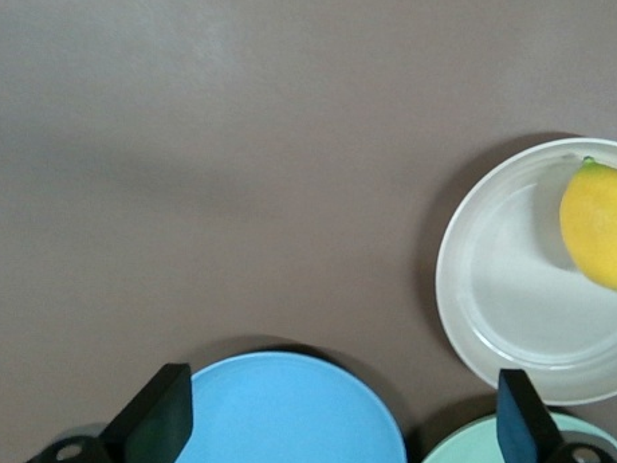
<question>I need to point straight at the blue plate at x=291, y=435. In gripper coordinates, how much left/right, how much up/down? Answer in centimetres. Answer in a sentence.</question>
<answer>To center the blue plate at x=291, y=435 on the tool axis, the gripper moves 5.7 cm to the left and 14.3 cm down.</answer>
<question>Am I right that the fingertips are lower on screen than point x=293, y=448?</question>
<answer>No.</answer>
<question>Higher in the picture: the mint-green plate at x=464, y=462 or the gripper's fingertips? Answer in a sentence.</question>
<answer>In the picture, the gripper's fingertips appear higher than the mint-green plate at x=464, y=462.</answer>
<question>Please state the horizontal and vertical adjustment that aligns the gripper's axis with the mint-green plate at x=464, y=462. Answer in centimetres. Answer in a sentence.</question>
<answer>In the gripper's frame, pointing the fingers straight at the mint-green plate at x=464, y=462 calls for a shift of 7.7 cm to the right and 16.6 cm down.</answer>
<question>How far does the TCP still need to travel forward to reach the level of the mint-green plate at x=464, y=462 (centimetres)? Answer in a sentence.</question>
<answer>In the pointing direction, the distance still to close between the jaws and the mint-green plate at x=464, y=462 is 22.6 cm.</answer>
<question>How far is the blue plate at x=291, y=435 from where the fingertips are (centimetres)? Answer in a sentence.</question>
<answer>From the fingertips, the distance to the blue plate at x=291, y=435 comes to 27.3 cm.</answer>
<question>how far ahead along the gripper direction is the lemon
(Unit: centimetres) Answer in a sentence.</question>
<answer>Along the tool axis, the lemon sits beyond the tool tip by 16.1 cm.</answer>
